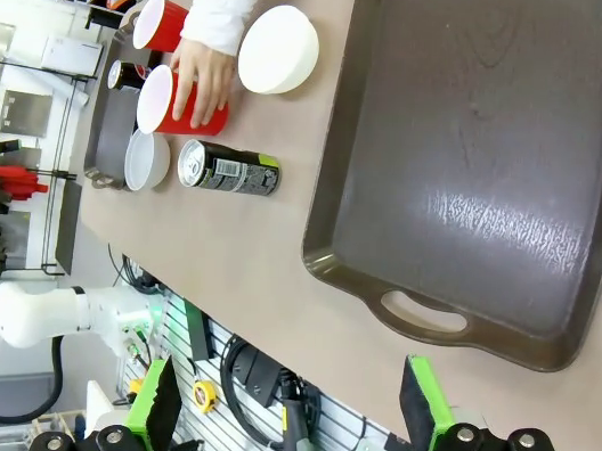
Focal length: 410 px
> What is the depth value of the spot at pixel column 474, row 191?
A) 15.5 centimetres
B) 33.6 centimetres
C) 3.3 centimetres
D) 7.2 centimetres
B
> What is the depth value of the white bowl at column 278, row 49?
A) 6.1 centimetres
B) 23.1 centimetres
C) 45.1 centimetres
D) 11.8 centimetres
C
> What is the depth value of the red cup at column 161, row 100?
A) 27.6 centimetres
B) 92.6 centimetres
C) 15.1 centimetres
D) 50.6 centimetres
D
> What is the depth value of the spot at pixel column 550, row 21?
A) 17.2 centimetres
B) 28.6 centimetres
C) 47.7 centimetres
B
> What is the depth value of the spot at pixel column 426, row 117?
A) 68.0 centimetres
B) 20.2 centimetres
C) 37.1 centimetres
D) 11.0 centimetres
C
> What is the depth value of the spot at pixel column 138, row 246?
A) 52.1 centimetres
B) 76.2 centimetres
B
